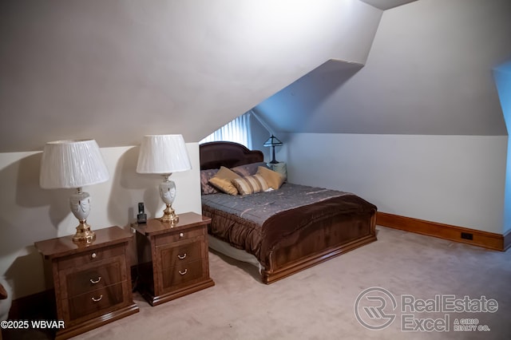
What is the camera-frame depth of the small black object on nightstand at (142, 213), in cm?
295.9
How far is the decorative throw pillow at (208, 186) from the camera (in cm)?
437.1
